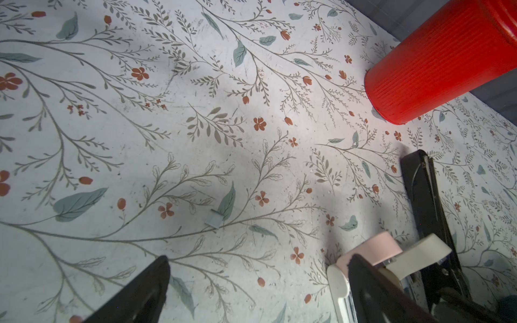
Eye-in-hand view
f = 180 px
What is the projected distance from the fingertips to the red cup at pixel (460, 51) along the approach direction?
~16.3cm.

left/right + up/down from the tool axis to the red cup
Right by 22.3cm; up by 10.0cm.

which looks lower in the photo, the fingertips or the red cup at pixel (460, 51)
The fingertips.

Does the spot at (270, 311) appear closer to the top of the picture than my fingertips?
No.

